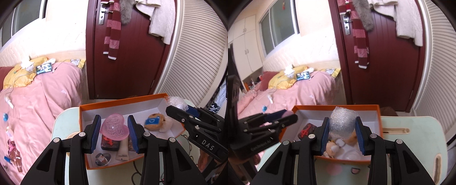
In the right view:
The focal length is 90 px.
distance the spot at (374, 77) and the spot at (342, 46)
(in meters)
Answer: ~0.407 m
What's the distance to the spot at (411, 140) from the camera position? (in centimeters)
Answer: About 15.2 cm.
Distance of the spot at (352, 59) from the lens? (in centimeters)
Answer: About 72.7 cm from the camera.
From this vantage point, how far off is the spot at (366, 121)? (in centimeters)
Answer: About 23.0 cm.
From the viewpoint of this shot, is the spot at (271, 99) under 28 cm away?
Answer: no
